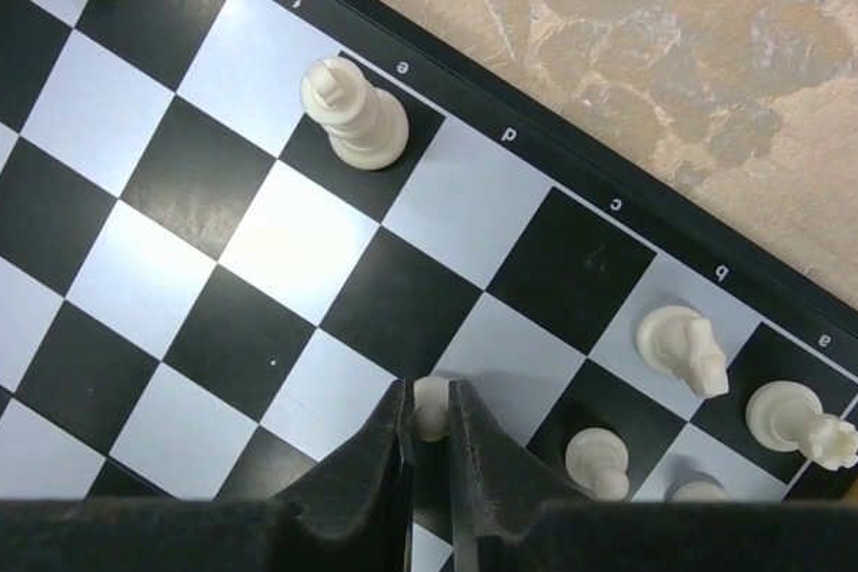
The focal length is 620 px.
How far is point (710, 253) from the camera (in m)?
0.155
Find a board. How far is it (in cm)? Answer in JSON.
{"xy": [36, 221], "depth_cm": 16.5}
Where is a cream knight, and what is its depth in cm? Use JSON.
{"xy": [683, 351], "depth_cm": 13.7}
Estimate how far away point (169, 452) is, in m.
0.170
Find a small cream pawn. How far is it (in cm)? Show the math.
Location: (431, 408)
Endpoints: (432, 377), (432, 441)
Size in the image = 441 - 377 = 64 px
Real size ~ 1.6 cm
Distance = focal length * real size / size in the image = 620 * 1.6 / 64 = 15.5 cm
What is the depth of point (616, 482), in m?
0.156
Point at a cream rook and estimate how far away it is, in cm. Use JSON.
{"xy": [800, 417], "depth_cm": 14.9}
